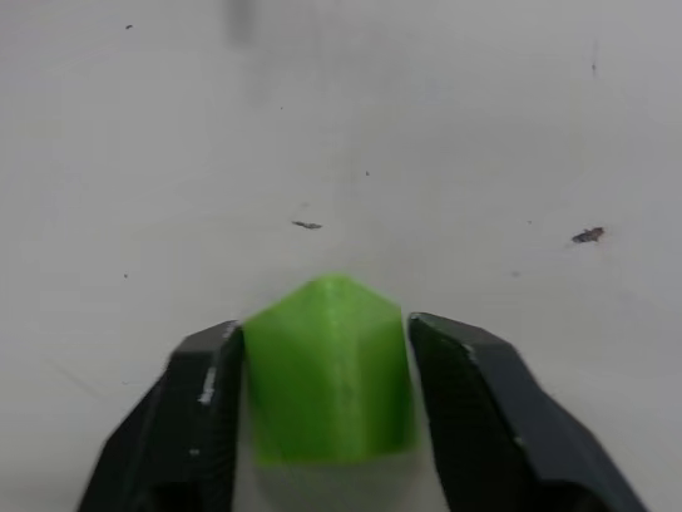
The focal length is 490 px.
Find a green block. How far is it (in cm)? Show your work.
Position in the image: (326, 350)
Edge pixels: (317, 279), (337, 462)
Apparent size = √((337 − 317)² + (462 − 279)²) = 184 px
Physical size ≈ 3.1 cm
Distance from the camera = focal length × physical size ÷ apparent size = 490 × 3.1 ÷ 184 = 8.3 cm
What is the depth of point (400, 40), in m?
0.125
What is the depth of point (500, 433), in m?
0.062
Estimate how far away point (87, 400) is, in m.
0.103
